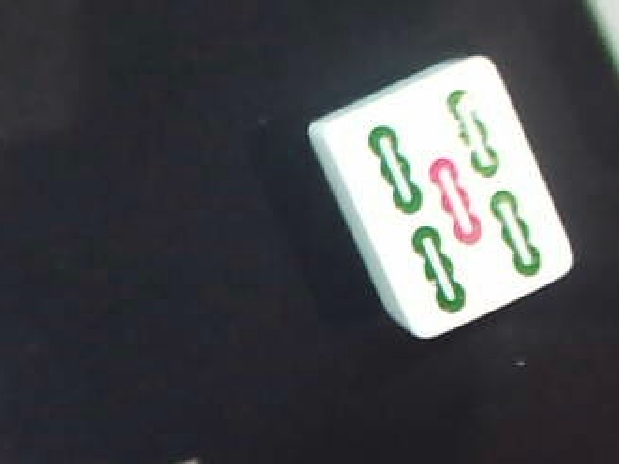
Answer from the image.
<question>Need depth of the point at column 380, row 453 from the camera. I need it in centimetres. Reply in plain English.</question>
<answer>Measured from the camera, the point at column 380, row 453 is 18.5cm away.</answer>
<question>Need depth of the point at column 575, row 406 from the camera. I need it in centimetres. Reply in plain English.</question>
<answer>Measured from the camera, the point at column 575, row 406 is 19.2cm away.</answer>
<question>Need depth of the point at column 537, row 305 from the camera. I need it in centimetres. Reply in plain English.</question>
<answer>Measured from the camera, the point at column 537, row 305 is 18.8cm away.</answer>
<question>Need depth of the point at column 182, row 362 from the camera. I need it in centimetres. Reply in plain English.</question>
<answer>Measured from the camera, the point at column 182, row 362 is 17.4cm away.</answer>
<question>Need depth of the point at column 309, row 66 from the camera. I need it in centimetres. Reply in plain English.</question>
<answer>Measured from the camera, the point at column 309, row 66 is 17.2cm away.</answer>
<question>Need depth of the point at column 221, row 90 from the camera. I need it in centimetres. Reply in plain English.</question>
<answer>Measured from the camera, the point at column 221, row 90 is 16.9cm away.</answer>
